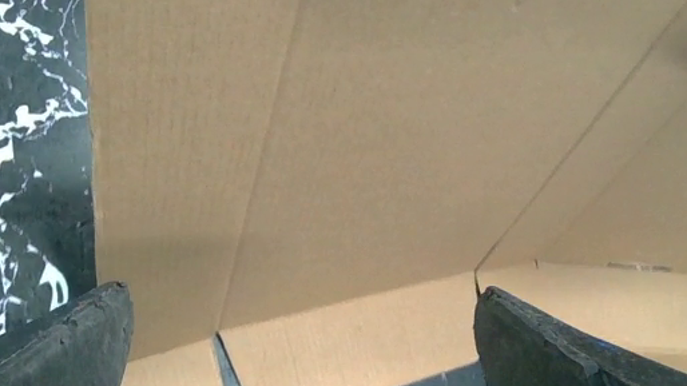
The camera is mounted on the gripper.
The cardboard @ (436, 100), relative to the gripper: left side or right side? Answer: right
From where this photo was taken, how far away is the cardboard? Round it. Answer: 9 inches
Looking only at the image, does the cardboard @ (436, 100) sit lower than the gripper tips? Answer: no
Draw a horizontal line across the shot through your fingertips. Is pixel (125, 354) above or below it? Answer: below
